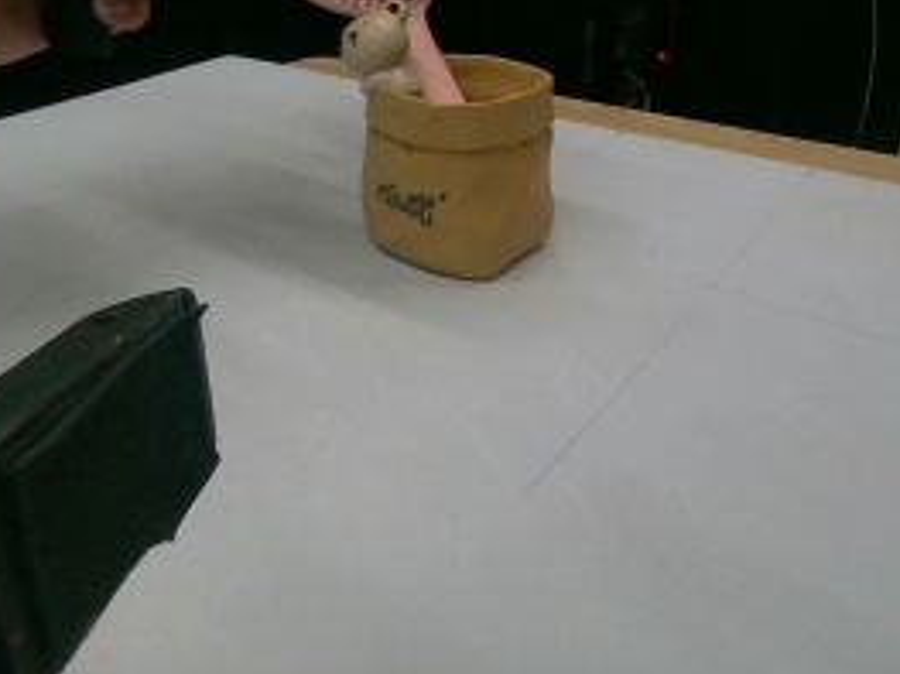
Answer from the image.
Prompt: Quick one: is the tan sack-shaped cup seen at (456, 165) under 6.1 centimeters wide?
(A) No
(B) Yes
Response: A

